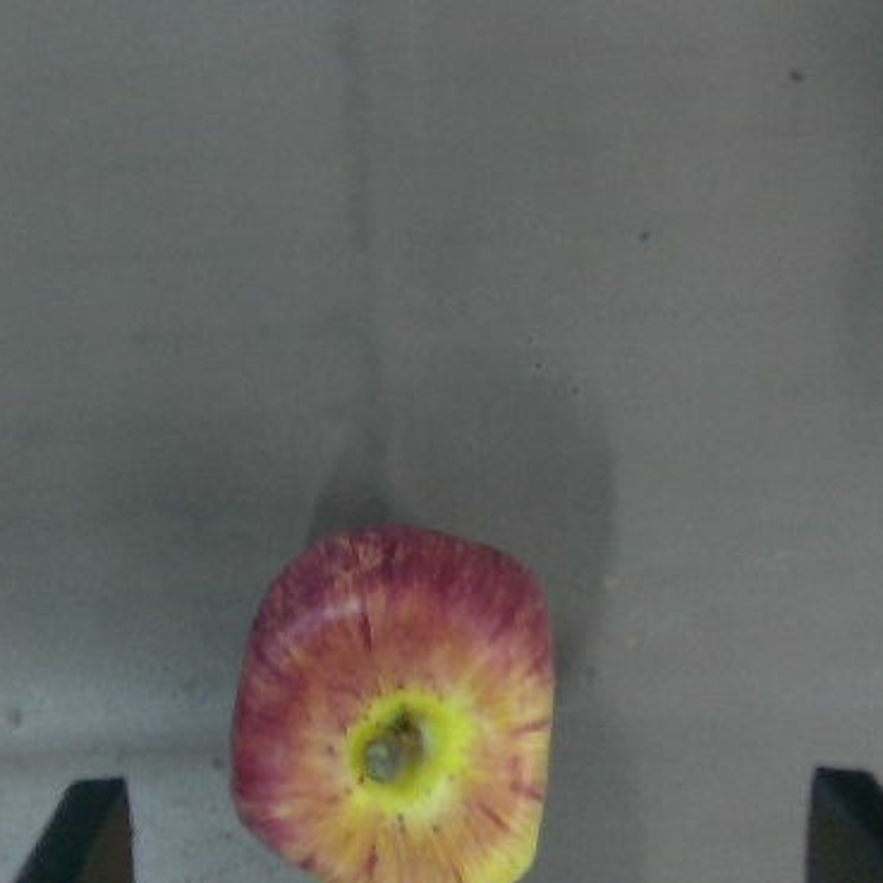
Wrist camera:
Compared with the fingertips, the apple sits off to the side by 0.9 centimeters to the left.
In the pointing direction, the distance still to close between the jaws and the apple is 3.0 centimeters.
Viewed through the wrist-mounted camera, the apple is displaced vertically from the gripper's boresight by 0.8 centimeters up.
